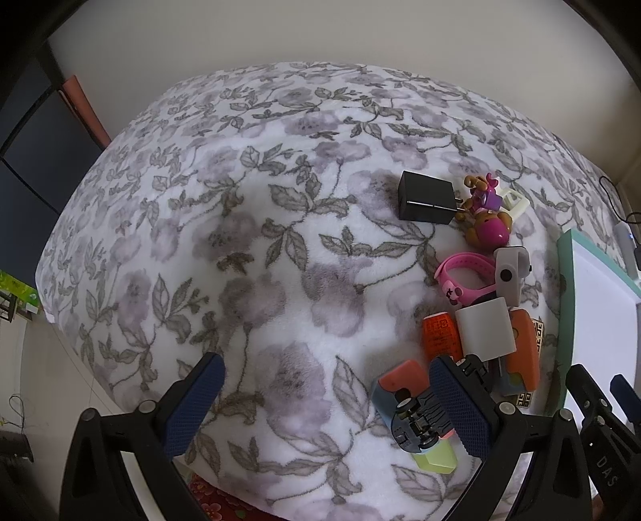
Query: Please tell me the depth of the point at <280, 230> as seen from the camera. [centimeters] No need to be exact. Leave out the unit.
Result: 22
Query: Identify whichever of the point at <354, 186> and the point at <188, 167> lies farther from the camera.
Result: point at <188, 167>
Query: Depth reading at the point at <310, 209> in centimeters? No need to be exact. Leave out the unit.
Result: 23
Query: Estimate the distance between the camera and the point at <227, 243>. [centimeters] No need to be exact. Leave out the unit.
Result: 22
